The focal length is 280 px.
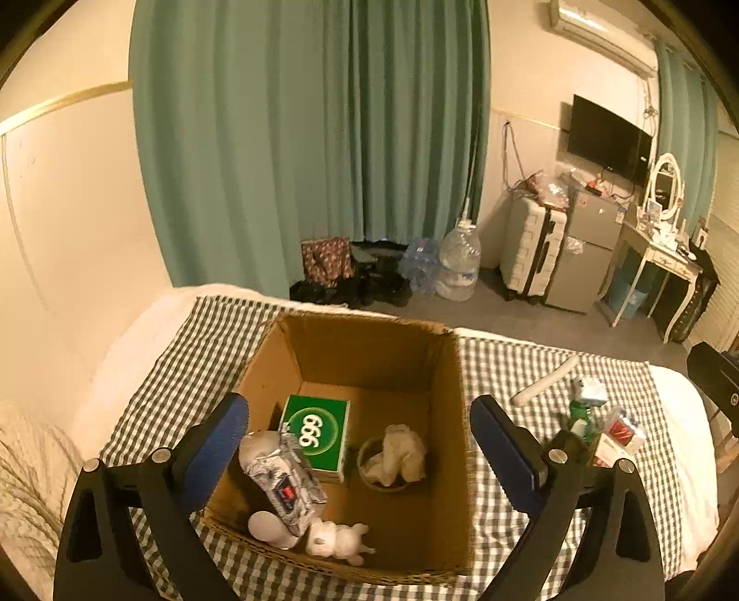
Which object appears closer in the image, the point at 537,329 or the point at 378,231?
the point at 537,329

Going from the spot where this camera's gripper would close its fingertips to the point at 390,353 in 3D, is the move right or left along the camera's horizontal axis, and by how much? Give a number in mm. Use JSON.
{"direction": "right", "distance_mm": 40}

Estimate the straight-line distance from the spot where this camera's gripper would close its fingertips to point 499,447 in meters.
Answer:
0.071

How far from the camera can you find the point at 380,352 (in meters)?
0.353

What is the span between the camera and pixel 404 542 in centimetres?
24.4

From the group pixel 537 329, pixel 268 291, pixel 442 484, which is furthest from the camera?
pixel 537 329

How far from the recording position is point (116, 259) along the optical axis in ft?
1.371

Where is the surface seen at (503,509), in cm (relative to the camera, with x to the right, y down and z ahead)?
(18.4, 24.5, 26.5)

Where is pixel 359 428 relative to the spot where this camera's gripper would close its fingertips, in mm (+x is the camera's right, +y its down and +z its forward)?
(2, 116, 234)

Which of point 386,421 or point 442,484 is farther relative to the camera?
point 386,421

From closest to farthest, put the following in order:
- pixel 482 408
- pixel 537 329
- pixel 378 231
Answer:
pixel 482 408 < pixel 537 329 < pixel 378 231

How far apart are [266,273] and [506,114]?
1.670 meters

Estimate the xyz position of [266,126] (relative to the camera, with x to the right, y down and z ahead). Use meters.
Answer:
(-0.341, -0.705, 0.845)

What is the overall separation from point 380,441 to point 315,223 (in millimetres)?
1456

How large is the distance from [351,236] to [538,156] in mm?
1450

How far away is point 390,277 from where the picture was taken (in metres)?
1.602

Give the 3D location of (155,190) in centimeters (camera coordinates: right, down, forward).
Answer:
(-54.6, -34.1, 56.7)

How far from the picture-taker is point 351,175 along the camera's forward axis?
1.759 meters

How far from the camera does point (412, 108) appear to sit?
1.450m

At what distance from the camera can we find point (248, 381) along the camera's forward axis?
273 millimetres

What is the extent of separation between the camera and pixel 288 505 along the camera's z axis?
210mm

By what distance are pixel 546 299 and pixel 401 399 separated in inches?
62.41

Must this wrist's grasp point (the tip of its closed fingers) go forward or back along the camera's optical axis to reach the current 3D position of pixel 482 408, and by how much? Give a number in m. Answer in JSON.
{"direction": "back", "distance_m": 0.037}

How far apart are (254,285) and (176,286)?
13.09 inches

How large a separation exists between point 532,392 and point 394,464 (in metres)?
0.265

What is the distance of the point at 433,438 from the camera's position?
1.088 feet

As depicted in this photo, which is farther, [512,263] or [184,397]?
[512,263]
